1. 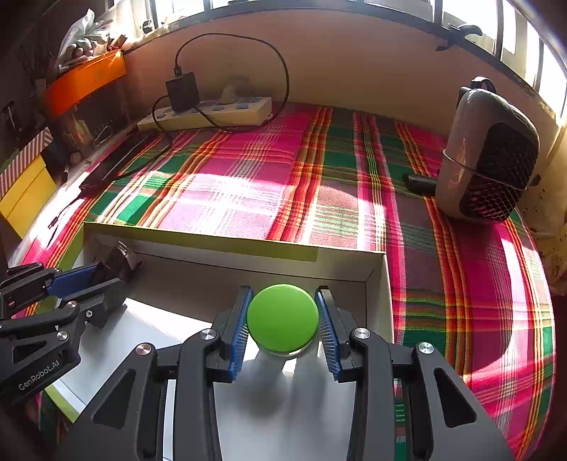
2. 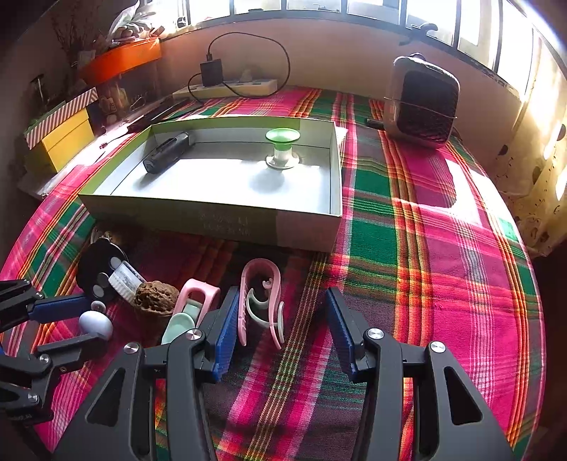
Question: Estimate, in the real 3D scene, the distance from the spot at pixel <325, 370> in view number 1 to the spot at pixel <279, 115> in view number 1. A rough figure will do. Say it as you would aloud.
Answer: Fourteen inches

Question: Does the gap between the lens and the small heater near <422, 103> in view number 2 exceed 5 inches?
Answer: Yes

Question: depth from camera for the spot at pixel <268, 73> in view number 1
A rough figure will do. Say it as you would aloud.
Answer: Thirteen inches

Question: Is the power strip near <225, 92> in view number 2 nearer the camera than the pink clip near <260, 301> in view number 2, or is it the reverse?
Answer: The pink clip

